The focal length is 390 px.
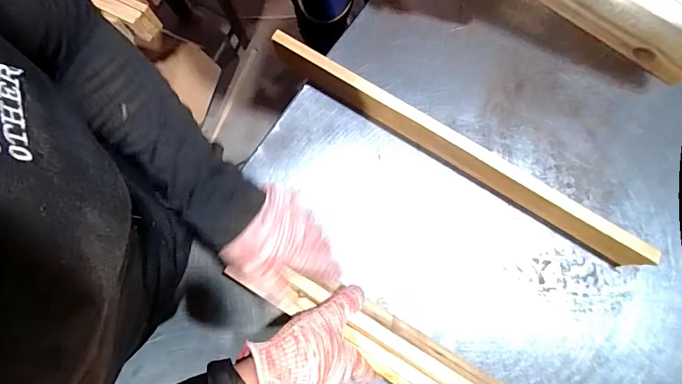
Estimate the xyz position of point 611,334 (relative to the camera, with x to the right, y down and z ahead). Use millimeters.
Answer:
(316, 167, 455)

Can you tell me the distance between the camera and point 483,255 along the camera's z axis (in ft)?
1.578

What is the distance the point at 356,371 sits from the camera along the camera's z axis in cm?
38.9

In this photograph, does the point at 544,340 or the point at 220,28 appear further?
the point at 220,28

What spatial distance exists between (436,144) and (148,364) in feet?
1.433

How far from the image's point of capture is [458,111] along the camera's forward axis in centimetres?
51.3

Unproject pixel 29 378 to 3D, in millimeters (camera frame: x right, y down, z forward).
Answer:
(-130, 77, 162)

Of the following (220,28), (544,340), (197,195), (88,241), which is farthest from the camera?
(220,28)

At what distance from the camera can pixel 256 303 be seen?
0.479 meters

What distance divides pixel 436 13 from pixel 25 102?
50.0 centimetres

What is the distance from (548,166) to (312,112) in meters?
0.312

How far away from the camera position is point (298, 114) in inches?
20.31

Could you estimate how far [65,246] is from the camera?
17.1cm

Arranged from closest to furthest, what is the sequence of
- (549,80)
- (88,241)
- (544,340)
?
(88,241) → (544,340) → (549,80)

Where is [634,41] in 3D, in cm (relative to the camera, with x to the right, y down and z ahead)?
(36.8, -18.8, 48.7)

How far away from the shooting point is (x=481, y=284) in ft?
1.557

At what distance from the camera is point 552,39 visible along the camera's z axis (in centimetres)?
52.4

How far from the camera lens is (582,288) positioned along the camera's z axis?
466 mm

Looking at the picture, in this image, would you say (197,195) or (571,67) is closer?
(197,195)

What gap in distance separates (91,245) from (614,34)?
606mm

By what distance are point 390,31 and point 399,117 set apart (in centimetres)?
15.0

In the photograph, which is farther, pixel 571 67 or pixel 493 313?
pixel 571 67

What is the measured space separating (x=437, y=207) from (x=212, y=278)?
29.7 centimetres
